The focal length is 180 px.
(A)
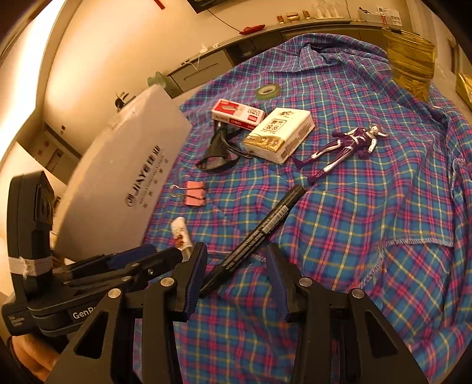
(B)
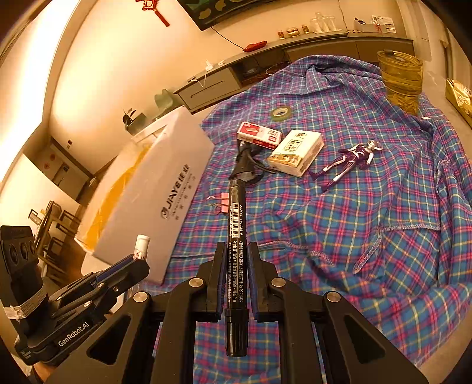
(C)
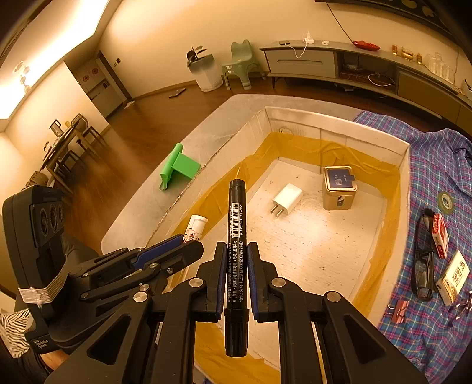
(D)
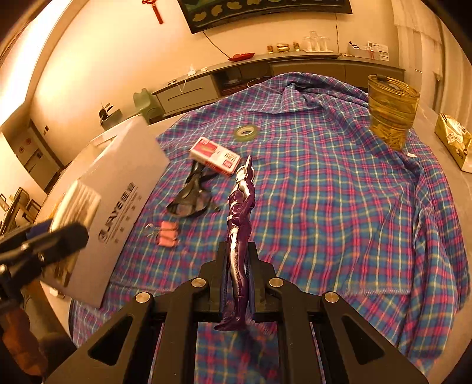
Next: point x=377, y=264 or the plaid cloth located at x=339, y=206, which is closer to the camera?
Point x=377, y=264

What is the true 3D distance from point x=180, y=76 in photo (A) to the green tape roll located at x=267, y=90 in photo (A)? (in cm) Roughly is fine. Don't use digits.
One hundred fifty-four centimetres

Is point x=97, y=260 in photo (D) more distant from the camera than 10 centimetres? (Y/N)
Y

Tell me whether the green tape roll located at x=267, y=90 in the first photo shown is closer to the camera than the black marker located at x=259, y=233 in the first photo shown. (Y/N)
N

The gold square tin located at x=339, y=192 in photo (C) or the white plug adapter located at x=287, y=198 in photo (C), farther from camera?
The white plug adapter

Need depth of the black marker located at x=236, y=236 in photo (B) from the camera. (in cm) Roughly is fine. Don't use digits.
Twelve centimetres

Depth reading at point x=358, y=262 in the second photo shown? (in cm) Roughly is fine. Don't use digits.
Thirteen centimetres

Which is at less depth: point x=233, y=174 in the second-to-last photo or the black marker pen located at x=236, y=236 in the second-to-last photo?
The black marker pen located at x=236, y=236 in the second-to-last photo

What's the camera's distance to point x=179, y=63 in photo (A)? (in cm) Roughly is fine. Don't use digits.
One hundred forty-nine centimetres

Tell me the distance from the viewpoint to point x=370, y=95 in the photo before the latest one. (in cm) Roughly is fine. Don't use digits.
One hundred five centimetres

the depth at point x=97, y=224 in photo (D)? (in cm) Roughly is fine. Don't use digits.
Nineteen centimetres

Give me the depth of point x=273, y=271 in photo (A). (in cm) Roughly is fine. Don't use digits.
Nine centimetres

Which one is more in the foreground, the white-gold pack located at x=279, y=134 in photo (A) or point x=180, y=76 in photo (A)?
The white-gold pack located at x=279, y=134 in photo (A)

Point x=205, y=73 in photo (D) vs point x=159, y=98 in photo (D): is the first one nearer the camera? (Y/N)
Y

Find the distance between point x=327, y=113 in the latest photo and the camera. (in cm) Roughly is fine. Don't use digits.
Twenty-nine centimetres

